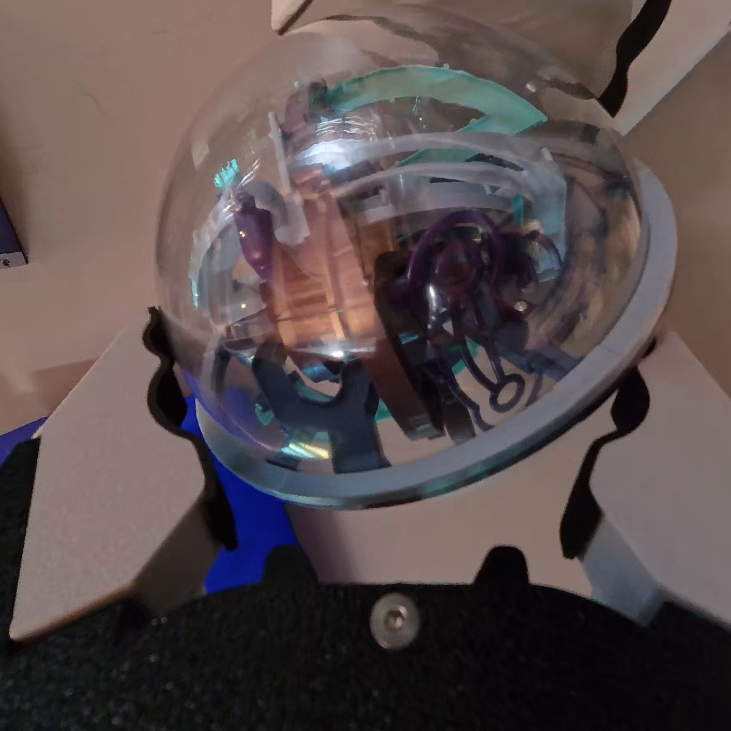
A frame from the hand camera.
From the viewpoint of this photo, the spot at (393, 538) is 31.4 cm away.
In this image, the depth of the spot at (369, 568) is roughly 33.4 cm.
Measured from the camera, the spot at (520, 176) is 9.6 cm away.
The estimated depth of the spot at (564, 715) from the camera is 4.4 cm.
